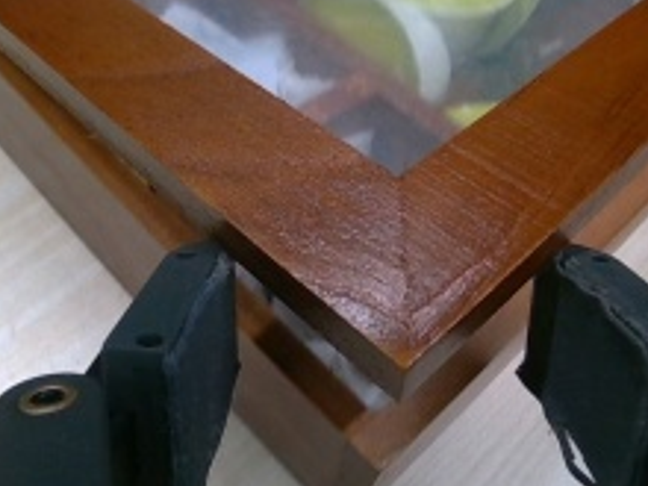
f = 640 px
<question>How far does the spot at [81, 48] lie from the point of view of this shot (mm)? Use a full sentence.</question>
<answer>The estimated depth of the spot at [81, 48] from the camera is 113mm.</answer>
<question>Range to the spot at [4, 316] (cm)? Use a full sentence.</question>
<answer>In camera coordinates, the spot at [4, 316] has a depth of 16.5cm.</answer>
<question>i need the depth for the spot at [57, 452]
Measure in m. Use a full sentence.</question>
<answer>The spot at [57, 452] is at a depth of 0.060m.</answer>
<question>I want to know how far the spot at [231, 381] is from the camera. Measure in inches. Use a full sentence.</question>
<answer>The spot at [231, 381] lies at roughly 3.7in from the camera.</answer>
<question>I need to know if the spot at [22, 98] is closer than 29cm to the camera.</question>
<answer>Yes</answer>
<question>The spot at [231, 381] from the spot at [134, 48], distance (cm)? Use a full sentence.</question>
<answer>The straight-line distance between the spot at [231, 381] and the spot at [134, 48] is 6.1cm.</answer>
